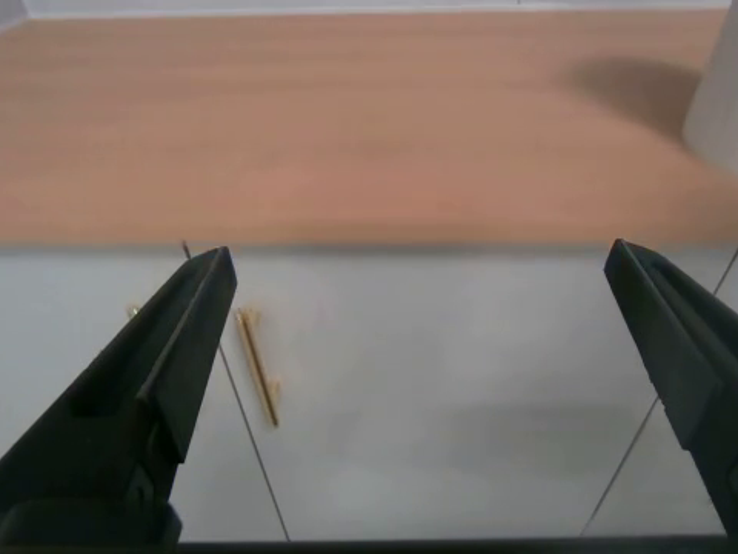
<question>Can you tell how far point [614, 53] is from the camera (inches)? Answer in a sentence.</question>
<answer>Point [614, 53] appears at a camera distance of 23.8 in.</answer>
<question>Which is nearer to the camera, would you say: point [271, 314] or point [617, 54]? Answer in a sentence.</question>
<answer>Looking at point [271, 314] and point [617, 54], what sits nearer the lens is point [271, 314].</answer>
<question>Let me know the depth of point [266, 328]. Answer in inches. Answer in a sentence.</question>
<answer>From the viewpoint of this photo, point [266, 328] is 16.1 in away.</answer>
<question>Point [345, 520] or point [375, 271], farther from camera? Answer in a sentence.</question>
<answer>Comparing point [375, 271] and point [345, 520], the more distant object is point [345, 520].</answer>
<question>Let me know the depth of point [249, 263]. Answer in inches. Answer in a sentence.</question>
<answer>The camera is separated from point [249, 263] by 14.1 in.</answer>
